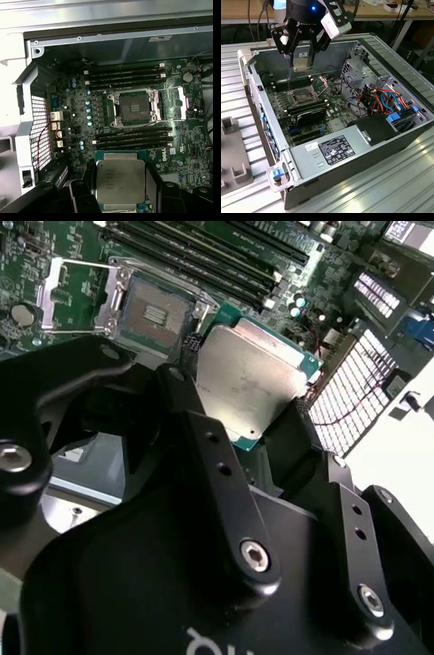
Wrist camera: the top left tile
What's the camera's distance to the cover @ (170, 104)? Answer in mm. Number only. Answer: 353
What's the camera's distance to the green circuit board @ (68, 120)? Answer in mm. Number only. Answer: 350
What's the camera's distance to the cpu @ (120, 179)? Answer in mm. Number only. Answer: 148
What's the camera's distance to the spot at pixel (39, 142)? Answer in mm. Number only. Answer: 264
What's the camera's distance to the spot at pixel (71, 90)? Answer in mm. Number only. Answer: 352
